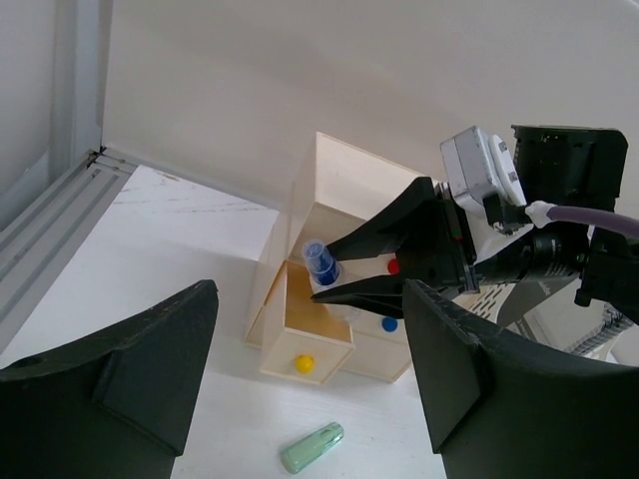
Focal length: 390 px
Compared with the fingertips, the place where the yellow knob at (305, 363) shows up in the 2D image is lower.
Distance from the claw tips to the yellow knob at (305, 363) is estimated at 24.7 centimeters.
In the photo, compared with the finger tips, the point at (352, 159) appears higher.
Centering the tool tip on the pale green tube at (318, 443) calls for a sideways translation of 0.1 centimeters right.
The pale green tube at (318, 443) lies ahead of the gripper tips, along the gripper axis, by 2.0 centimeters.
